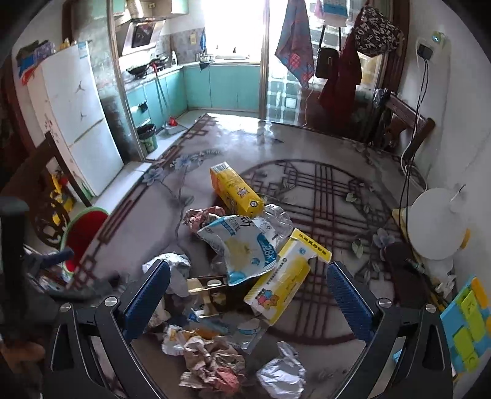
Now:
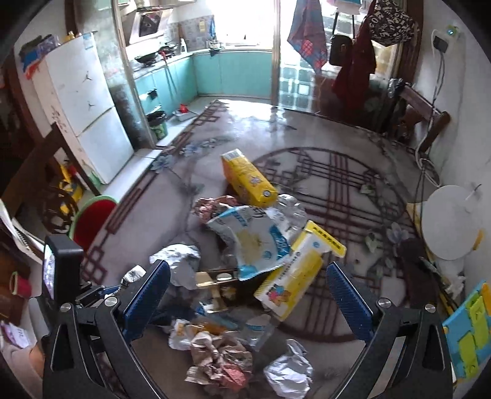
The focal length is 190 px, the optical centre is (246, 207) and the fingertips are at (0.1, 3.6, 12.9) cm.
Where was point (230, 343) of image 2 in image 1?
[222, 347]
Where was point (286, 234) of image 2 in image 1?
[273, 241]
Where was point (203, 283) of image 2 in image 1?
[194, 289]
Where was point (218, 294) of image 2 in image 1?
[209, 300]
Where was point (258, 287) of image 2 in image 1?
[248, 292]
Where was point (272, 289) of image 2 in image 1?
[261, 294]
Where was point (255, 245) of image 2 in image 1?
[243, 253]
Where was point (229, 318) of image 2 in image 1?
[220, 323]
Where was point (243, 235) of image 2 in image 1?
[231, 243]
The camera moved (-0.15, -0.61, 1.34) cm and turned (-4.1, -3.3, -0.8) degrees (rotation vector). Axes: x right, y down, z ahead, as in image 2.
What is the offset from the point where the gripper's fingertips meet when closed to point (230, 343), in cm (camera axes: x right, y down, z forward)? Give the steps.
Match in image 1: (222, 347)
Lens distortion: too large to triangulate
Depth by eye ≈ 18.8 cm
Right of the camera ≈ -1.9 cm
Down from the camera ≈ 16.6 cm
Offset = (right, down, depth) − fingertips = (-1.9, 16.6, 18.8) − (0.1, 3.6, 12.9) = (-2.0, 13.0, 5.9) cm
Between the fingers? no
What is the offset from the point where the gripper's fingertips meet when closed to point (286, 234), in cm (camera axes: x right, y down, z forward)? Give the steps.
Match in image 1: (273, 241)
Lens distortion: small
Corrected for the turn = (273, 241) rotated by (4.1, 3.3, 0.8) degrees = (284, 228)
Disparity in y = 228 − 234 = -6 px, too small to triangulate
Depth by eye ≈ 26.0 cm
Right of the camera ≈ 5.7 cm
Down from the camera ≈ 3.8 cm
Offset = (right, down, depth) − fingertips = (5.7, 3.8, 26.0) − (0.1, 3.6, 12.9) = (5.6, 0.2, 13.1) cm
Between the fingers? no
